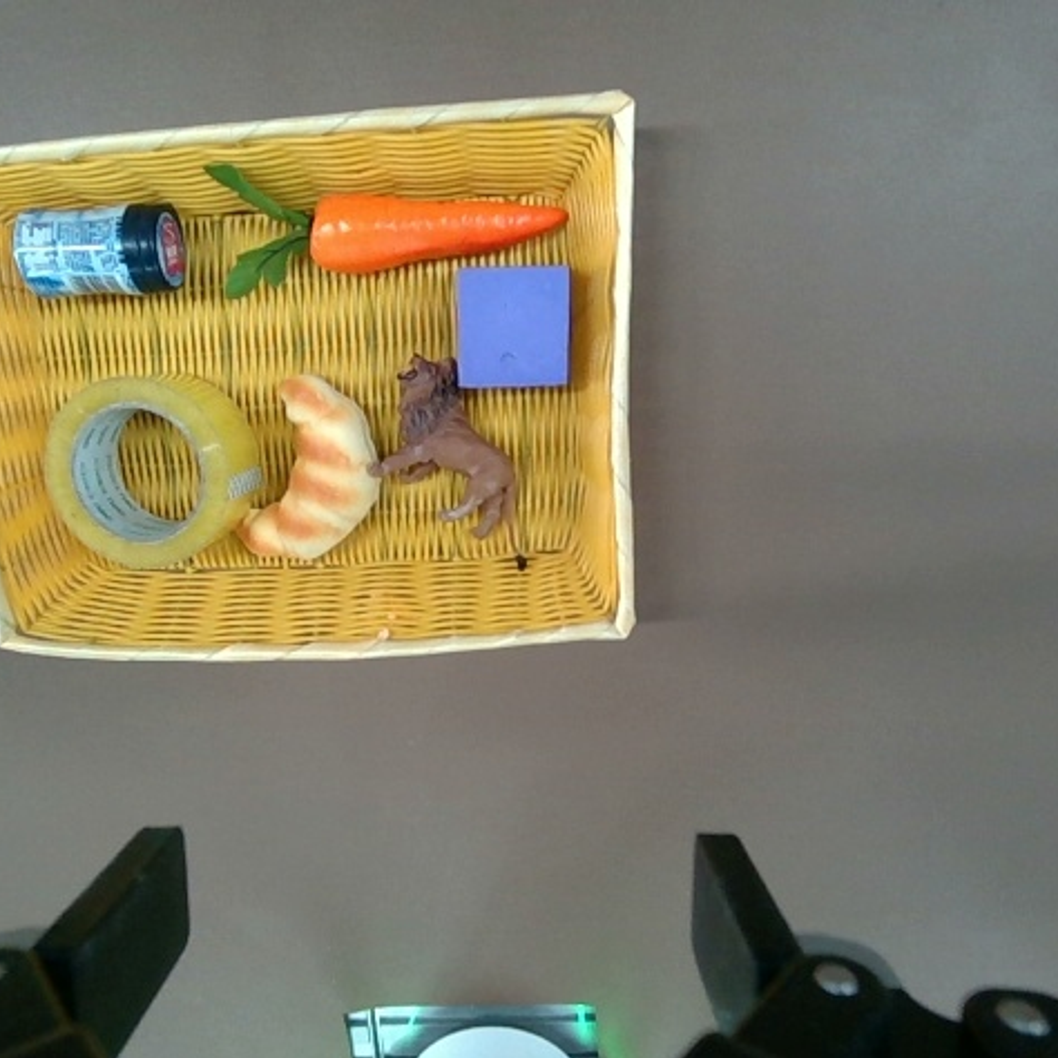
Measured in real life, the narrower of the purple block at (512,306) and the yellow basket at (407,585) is the purple block.
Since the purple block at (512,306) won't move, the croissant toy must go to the right in the image to meet it.
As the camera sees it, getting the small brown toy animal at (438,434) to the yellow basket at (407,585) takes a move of 0.9 inches left, 3.6 inches down and 1.5 inches forward.
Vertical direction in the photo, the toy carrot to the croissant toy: down.
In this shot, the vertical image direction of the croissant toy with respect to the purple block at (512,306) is down.
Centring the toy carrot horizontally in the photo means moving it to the right.
